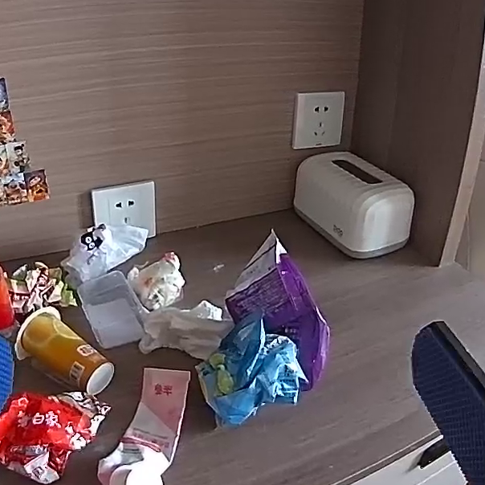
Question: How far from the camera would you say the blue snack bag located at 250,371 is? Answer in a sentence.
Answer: Along the camera's viewing axis, the blue snack bag located at 250,371 is 15.0 inches out.

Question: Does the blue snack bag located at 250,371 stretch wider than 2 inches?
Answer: Yes.

